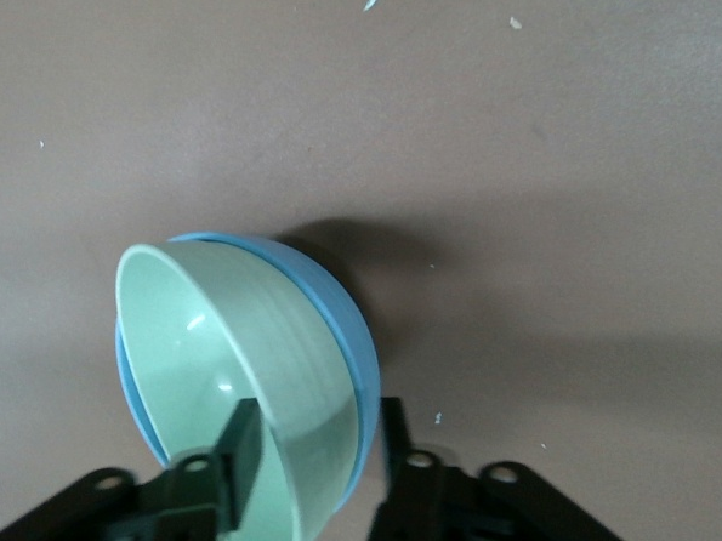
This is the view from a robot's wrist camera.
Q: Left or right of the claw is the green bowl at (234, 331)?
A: Left
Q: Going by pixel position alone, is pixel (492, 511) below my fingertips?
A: Yes
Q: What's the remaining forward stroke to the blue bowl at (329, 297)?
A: Roughly 1.4 cm
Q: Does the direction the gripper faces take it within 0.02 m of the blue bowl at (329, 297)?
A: No
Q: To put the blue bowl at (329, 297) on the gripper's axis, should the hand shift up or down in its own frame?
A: Up
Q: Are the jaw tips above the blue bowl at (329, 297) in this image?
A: No
